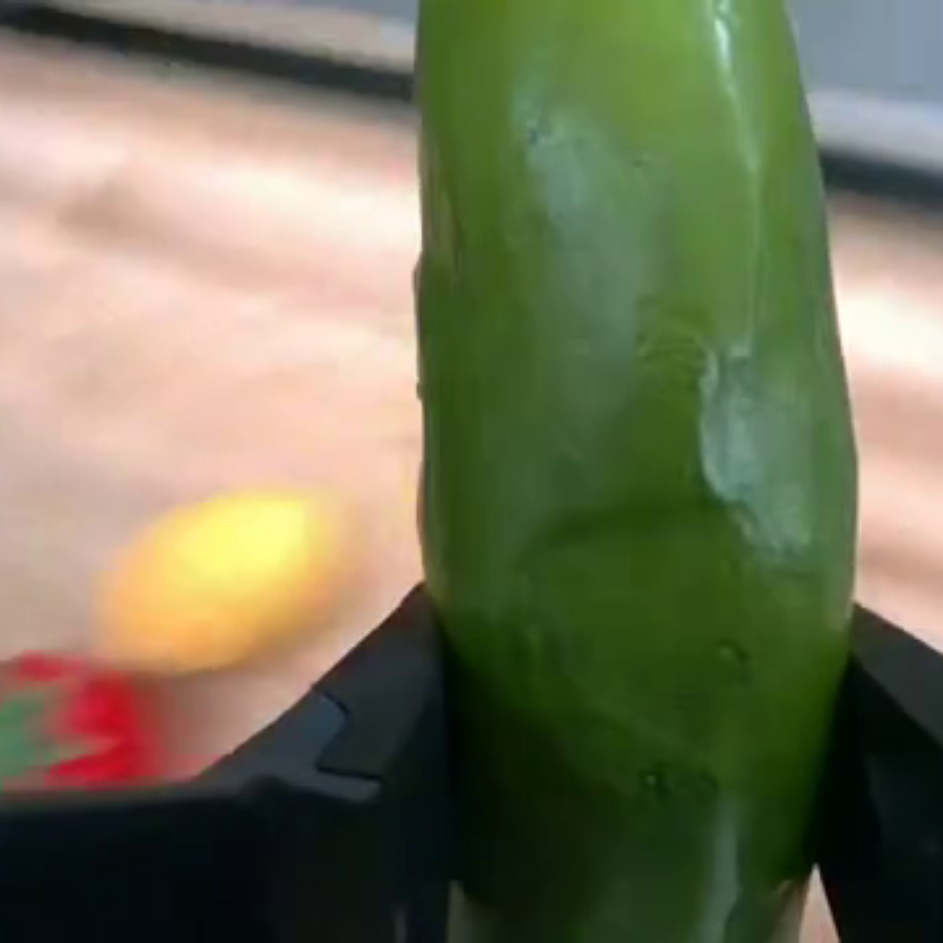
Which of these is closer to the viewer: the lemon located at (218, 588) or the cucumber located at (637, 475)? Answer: cucumber
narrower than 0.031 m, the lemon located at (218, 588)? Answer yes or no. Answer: No
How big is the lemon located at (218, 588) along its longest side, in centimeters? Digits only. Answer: 8.3
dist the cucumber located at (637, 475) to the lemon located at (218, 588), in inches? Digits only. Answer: 9.9
